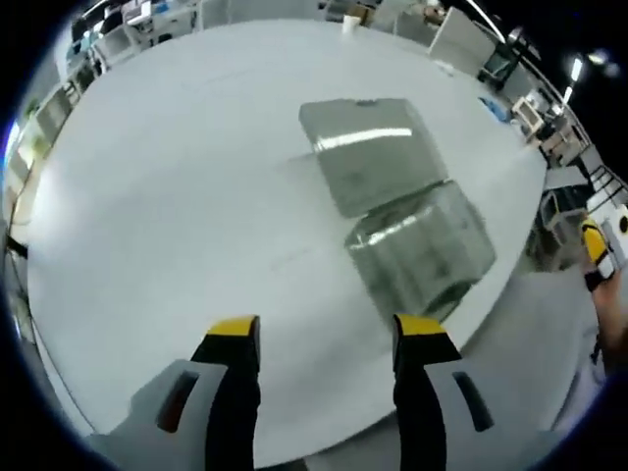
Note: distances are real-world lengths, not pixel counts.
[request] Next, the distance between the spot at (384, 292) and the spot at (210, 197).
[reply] ~20.5 centimetres
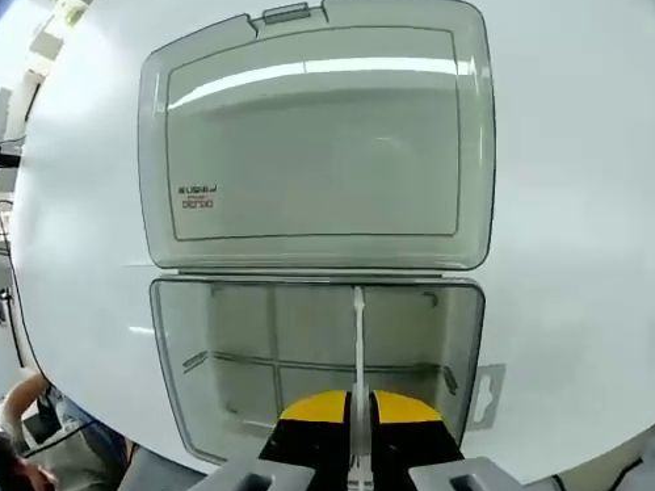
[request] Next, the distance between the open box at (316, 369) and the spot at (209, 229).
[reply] ~10.0 centimetres
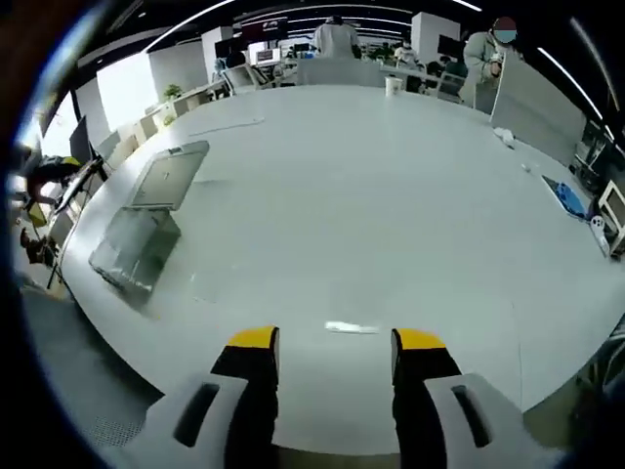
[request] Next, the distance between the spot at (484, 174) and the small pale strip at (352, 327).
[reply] ~38.4 centimetres
